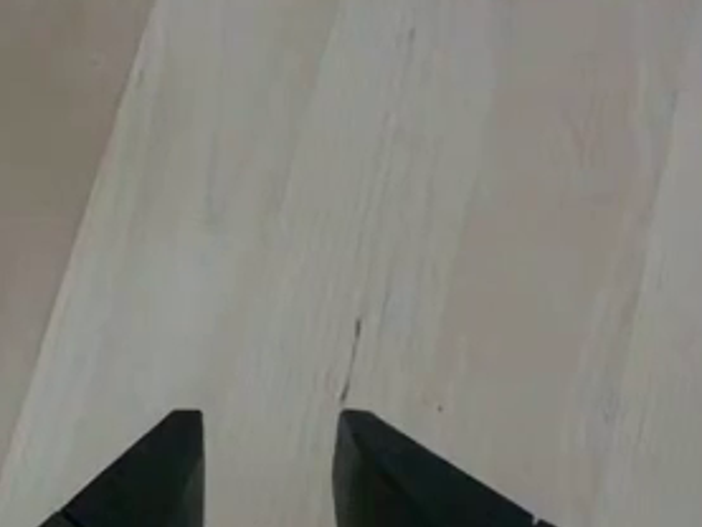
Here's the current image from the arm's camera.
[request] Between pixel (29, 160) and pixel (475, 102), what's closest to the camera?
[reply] pixel (29, 160)
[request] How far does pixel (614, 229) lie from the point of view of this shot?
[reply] approx. 22.9 cm
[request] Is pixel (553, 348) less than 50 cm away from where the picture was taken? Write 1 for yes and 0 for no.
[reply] 1
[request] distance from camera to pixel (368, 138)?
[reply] approx. 22.1 cm
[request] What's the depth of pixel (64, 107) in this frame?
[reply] approx. 20.5 cm
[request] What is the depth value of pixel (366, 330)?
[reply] approx. 20.8 cm
